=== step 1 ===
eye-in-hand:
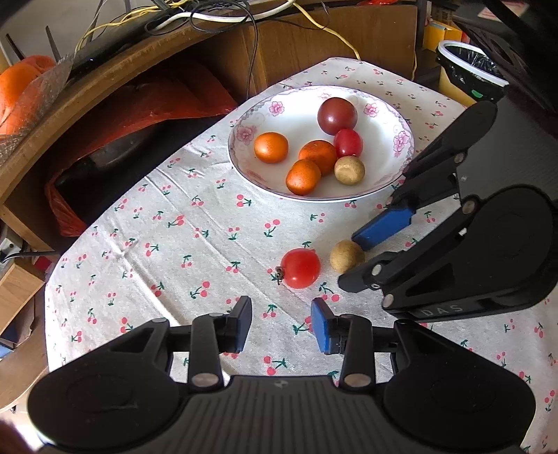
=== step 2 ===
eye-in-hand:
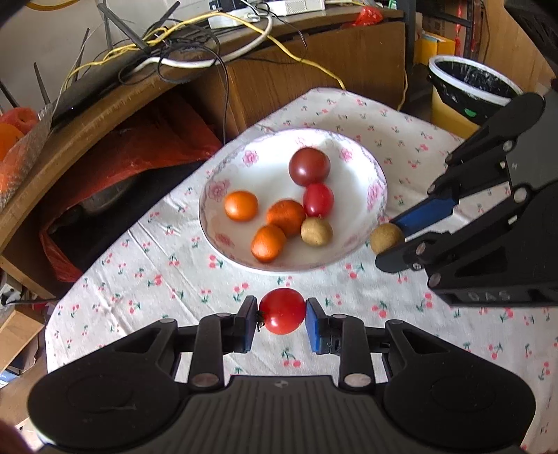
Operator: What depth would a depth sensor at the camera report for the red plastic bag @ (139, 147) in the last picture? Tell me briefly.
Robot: Somewhere near 31.2 cm.
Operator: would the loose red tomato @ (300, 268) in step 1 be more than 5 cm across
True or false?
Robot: False
